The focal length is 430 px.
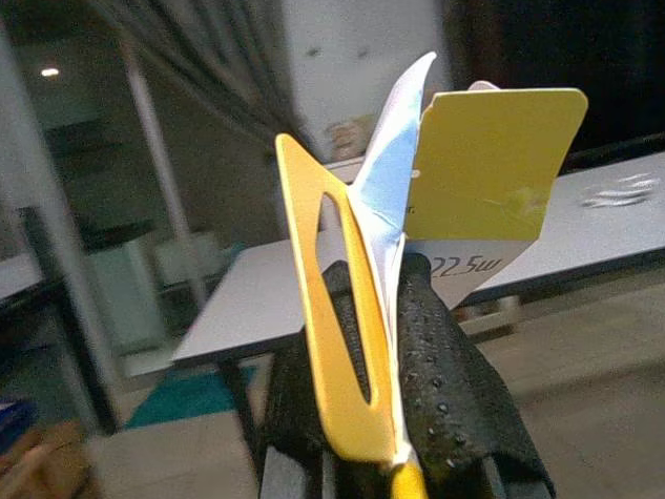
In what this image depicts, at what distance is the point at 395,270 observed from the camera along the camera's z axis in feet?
0.259

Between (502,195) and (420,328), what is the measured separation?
0.061 metres

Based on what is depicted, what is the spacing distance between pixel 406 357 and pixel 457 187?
0.059 m

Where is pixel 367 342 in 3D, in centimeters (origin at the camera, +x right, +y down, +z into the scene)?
(0.5, 1.4, 6.2)

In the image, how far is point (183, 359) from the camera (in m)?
0.606

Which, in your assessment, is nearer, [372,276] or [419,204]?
[372,276]

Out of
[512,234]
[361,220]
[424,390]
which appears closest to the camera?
[424,390]

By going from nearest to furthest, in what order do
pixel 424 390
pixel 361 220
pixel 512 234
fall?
1. pixel 424 390
2. pixel 361 220
3. pixel 512 234

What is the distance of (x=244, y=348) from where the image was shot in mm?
603

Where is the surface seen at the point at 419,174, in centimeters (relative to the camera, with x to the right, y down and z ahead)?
(2.1, -1.8, 10.4)

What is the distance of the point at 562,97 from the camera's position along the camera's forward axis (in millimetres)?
94

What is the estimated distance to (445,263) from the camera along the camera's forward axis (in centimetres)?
12.8

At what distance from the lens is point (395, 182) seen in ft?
0.304

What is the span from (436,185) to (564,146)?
3.1 centimetres

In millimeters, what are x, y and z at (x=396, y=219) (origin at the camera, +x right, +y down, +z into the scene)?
(14, -7, 91)

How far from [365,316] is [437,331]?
11 mm

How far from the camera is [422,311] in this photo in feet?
0.227

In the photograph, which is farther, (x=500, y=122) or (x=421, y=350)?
(x=500, y=122)

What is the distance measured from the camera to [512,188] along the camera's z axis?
10.9 centimetres

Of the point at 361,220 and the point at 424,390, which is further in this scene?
the point at 361,220

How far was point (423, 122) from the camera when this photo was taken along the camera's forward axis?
0.095 metres

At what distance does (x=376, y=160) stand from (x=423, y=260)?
28 mm

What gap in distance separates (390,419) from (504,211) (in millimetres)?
76
